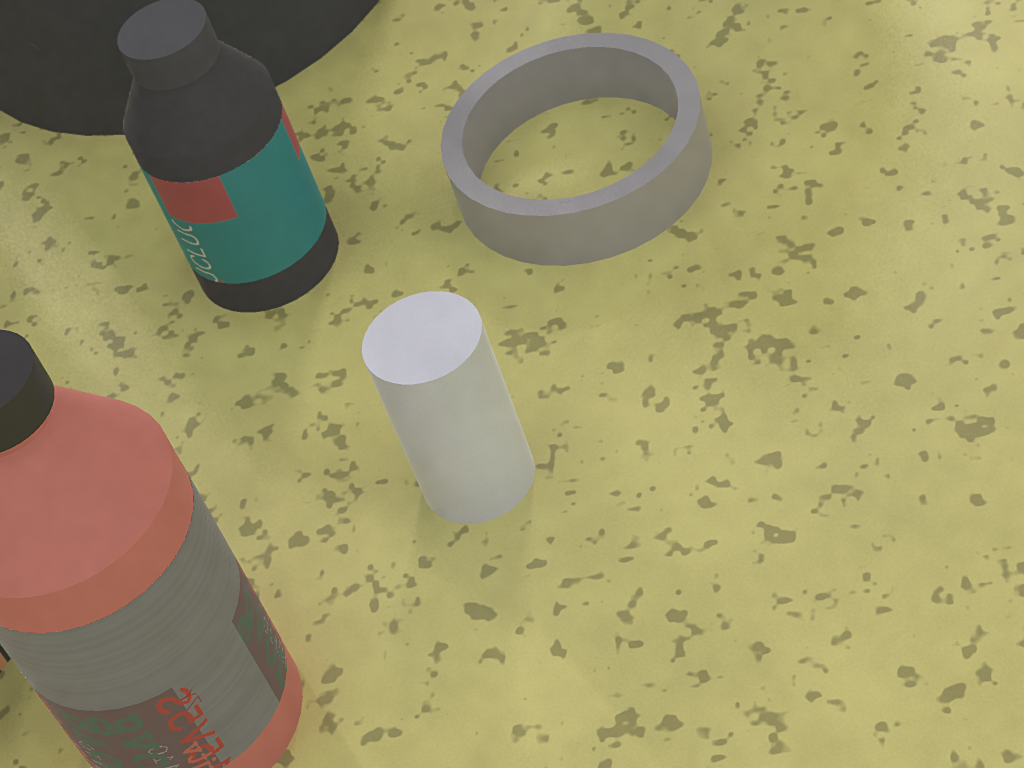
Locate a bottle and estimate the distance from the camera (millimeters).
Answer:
(223, 161), 695 millimeters

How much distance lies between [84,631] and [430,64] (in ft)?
1.087

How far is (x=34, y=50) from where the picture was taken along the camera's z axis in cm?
80.3

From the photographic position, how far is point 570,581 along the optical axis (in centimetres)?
63.6

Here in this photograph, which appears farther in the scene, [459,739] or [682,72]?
[682,72]

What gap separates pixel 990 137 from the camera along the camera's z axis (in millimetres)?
715

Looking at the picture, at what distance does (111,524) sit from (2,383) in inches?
1.80

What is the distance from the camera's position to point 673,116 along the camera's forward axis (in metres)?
0.758

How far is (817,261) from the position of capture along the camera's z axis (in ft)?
2.287

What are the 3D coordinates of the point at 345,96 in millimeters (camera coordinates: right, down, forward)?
(-63, -109, 812)

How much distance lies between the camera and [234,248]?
2.370 feet

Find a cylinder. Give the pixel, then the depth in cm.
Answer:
(449, 406), 62.0 cm

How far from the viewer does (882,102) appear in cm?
73.9

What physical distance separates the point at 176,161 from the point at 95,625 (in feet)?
0.649

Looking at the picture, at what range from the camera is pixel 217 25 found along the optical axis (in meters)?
0.797

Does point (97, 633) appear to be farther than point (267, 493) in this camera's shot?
No

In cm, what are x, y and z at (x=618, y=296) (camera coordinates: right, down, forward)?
(3.5, -2.9, 70.9)

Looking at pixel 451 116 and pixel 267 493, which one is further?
pixel 451 116

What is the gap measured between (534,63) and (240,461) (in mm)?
180
